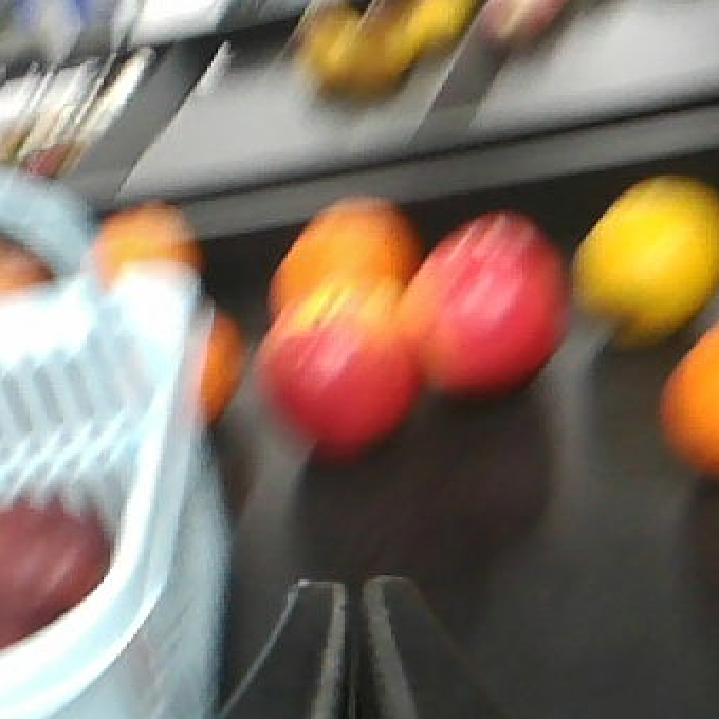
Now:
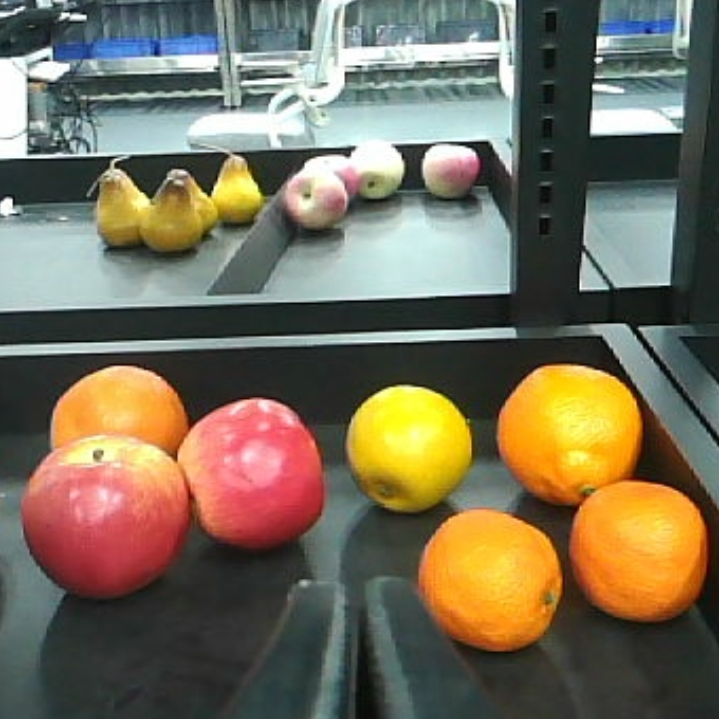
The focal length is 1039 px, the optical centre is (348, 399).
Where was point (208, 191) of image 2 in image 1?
[413, 15]
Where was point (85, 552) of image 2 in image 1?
[321, 412]
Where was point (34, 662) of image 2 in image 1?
[288, 520]
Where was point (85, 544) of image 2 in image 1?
[320, 403]
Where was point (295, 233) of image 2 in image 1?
[504, 50]
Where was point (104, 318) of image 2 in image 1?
[316, 172]
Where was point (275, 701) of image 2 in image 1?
on the gripper
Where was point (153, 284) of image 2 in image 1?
[362, 129]
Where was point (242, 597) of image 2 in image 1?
[482, 442]
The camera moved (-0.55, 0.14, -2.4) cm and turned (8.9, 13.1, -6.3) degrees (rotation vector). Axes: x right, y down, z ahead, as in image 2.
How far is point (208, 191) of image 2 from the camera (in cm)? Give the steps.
Same point in image 1: (413, 15)
Lens distortion: small
Without the rotation = (413, 15) rotated by (-8.9, -13.1, 6.3) degrees = (208, 184)
Parallax in y = 184 - 191 = -7 px, too small to triangulate
Depth ≈ 154.0 cm
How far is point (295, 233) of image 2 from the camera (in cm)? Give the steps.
Same point in image 1: (504, 50)
Lens distortion: small
Without the rotation = (504, 50) rotated by (-8.9, -13.1, 6.3) degrees = (291, 230)
Parallax in x = 291 - 295 = -4 px, too small to triangulate
Depth ≈ 138.6 cm
